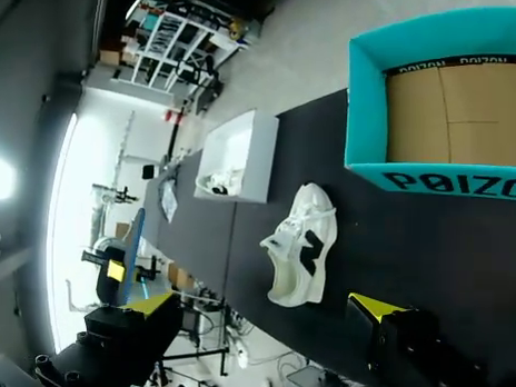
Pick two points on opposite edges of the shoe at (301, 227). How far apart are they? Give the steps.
True size: about 27.7 cm
Opposite edges: (283, 304), (312, 183)
Size in pixels = sqrt((312 - 283)^2 + (304 - 183)^2) = 124 px
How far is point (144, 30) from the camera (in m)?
2.757
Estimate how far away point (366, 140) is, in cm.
36.9
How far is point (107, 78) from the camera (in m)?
3.580
